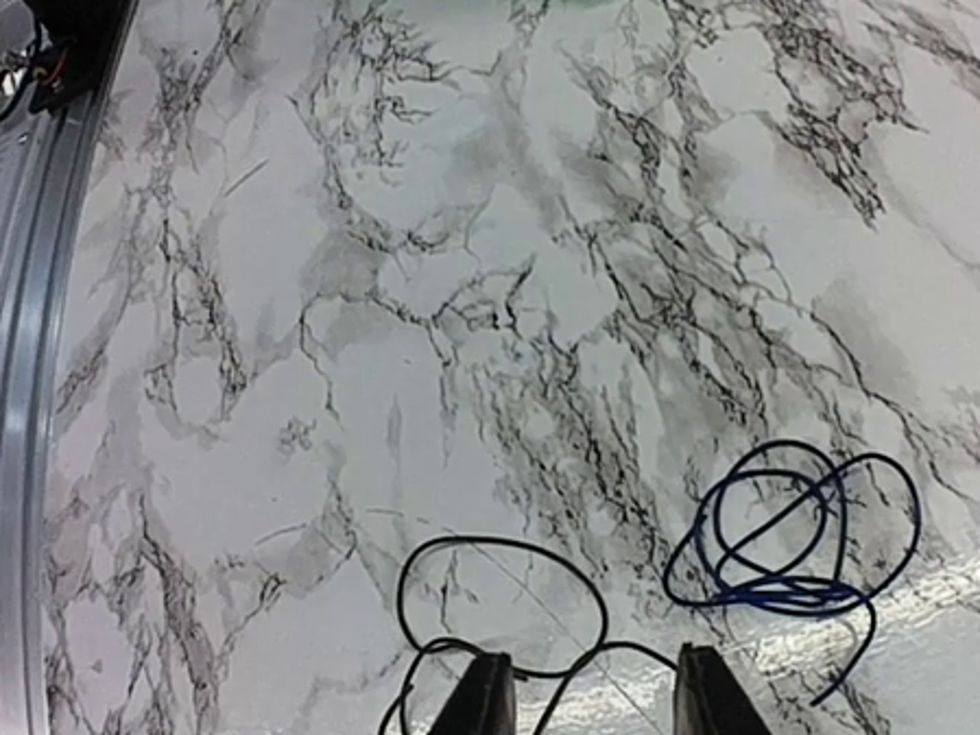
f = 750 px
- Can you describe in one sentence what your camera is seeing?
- Dark, looped cords or cables lie on a white marble-patterned surface, with a metal rail along the left side.
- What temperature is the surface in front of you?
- Can't tell from a photo.
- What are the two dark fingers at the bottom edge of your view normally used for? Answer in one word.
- Gripping
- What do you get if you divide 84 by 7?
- 84 divided by 7 is 12.
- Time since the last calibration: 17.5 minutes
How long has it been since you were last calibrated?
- 17.5 minutes
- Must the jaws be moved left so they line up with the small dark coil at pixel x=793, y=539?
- No.
